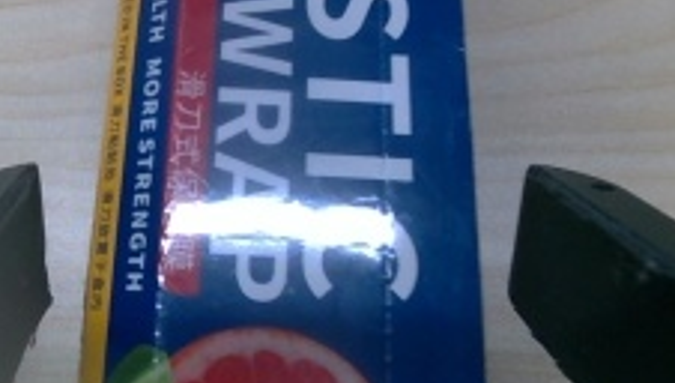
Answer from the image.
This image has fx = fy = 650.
[INFO] box position in the image: (x=303, y=175)
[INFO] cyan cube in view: Nope.
